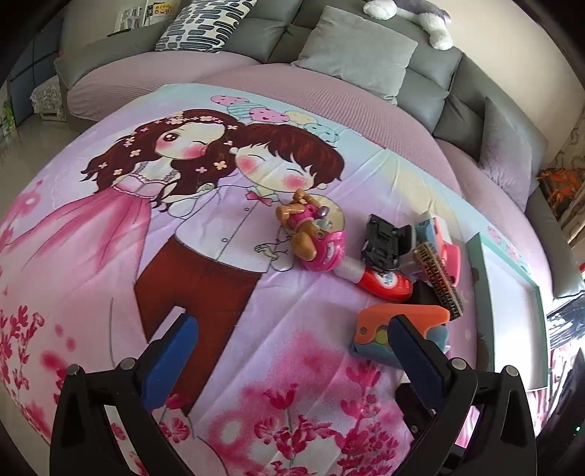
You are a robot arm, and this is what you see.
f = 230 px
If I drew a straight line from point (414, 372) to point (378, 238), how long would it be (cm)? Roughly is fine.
13

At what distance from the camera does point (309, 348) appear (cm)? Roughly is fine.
15

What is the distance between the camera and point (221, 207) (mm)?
195

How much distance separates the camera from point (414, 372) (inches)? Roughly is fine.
3

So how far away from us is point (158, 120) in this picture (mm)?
234

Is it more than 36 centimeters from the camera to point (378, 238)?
No.

